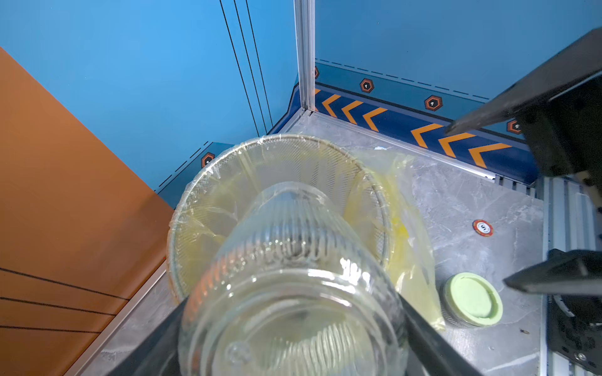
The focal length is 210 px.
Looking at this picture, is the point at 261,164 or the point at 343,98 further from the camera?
the point at 343,98

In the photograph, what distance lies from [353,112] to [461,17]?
1.192 ft

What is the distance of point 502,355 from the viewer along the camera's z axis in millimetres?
377

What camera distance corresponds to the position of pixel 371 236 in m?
0.248

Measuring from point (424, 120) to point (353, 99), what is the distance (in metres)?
0.235

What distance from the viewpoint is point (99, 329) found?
467mm

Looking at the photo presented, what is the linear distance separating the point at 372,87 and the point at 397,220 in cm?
55.6

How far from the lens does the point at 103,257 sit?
1.358 feet

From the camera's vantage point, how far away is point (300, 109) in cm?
82.7

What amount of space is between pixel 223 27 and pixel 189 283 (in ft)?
1.519

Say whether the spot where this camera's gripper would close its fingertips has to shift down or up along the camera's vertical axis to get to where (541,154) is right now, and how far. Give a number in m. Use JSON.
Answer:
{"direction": "up", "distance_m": 0.072}

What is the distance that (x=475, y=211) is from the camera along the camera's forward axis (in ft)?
1.731

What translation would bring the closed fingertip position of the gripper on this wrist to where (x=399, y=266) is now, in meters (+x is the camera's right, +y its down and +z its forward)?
(0.106, 0.027, 0.117)

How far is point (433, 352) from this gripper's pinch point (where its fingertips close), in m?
0.053

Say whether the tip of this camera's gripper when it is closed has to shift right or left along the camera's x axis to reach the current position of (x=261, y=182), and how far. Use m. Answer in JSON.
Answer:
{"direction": "left", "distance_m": 0.058}

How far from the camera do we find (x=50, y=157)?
29.7 cm

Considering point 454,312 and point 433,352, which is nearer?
point 433,352

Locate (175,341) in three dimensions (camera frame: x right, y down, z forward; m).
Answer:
(-0.041, 0.051, 0.072)

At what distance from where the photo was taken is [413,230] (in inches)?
9.67

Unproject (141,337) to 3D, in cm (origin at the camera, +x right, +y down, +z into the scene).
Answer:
(-32.1, 30.0, 44.1)

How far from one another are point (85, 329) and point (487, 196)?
98.0 centimetres

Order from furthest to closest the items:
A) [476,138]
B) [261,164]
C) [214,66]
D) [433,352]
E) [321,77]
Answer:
[321,77], [476,138], [214,66], [261,164], [433,352]

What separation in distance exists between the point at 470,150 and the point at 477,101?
0.498 feet

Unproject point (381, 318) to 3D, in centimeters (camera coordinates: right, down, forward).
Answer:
(2.6, 3.8, 6.4)

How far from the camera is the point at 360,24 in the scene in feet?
1.865

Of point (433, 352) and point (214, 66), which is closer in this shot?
point (433, 352)

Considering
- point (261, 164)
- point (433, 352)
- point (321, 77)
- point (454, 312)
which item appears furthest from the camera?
point (321, 77)
